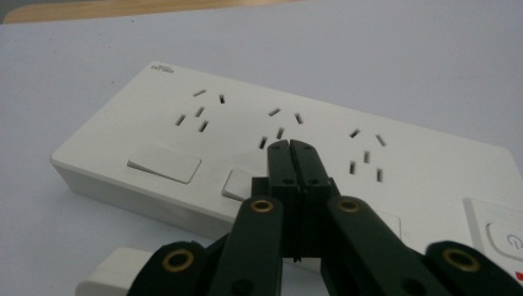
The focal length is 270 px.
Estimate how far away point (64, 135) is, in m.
0.156
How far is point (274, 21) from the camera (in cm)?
26.8
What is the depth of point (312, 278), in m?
0.104
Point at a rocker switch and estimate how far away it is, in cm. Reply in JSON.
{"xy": [165, 163], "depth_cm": 11.7}
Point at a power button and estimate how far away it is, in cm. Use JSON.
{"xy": [507, 237], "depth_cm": 10.9}
